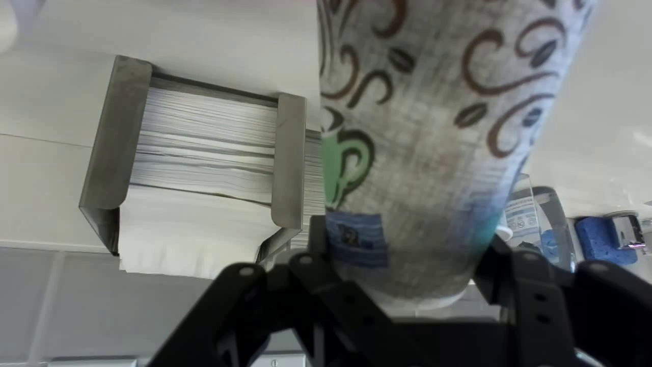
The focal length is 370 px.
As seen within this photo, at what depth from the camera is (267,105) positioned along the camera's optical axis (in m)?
0.30

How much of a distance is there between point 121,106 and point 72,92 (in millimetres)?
92

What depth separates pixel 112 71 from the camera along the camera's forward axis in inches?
10.18

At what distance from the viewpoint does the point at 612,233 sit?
1.982 feet

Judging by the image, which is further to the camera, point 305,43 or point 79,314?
point 79,314

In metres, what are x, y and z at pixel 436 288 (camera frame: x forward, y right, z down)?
(0.128, 0.037, 0.035)

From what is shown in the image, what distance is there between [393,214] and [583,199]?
0.56 meters

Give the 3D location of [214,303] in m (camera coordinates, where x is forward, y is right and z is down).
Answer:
(0.100, -0.030, 0.031)

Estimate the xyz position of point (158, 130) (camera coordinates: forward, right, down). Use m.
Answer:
(0.268, -0.122, -0.040)

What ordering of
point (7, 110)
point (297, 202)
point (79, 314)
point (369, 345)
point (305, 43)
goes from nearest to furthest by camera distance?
point (369, 345), point (305, 43), point (297, 202), point (7, 110), point (79, 314)

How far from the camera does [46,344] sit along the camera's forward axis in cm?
33.5

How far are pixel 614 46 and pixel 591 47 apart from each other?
14 mm

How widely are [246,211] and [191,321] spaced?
0.672 ft

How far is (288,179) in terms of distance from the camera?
28.0cm

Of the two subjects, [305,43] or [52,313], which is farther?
[52,313]

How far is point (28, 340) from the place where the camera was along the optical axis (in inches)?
13.02

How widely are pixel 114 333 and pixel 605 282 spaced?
393 mm

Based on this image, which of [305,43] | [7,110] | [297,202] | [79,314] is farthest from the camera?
[79,314]

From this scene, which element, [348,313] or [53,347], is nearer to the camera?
[348,313]

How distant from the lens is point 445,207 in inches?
4.23

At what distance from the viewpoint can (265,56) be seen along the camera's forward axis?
26.5 centimetres

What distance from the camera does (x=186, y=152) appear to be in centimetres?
27.2

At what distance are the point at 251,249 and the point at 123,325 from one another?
0.472 feet
